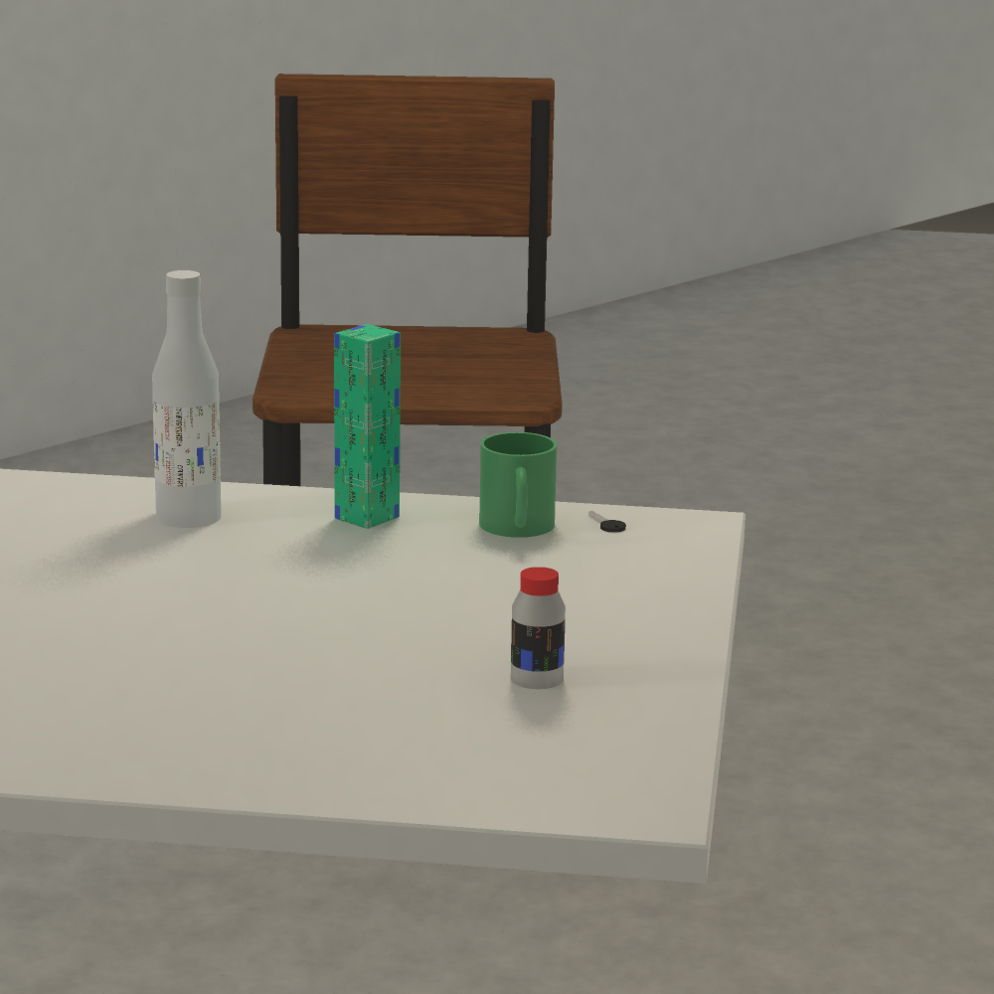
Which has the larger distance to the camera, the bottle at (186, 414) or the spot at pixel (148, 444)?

the spot at pixel (148, 444)

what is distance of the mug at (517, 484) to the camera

2.33 m

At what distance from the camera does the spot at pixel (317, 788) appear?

1.88 m

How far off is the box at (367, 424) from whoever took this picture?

2.36 m

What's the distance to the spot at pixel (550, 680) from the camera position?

2.06 m

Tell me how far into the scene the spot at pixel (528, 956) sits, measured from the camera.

3.13 m

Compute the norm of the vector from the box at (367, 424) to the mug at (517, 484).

0.15 m

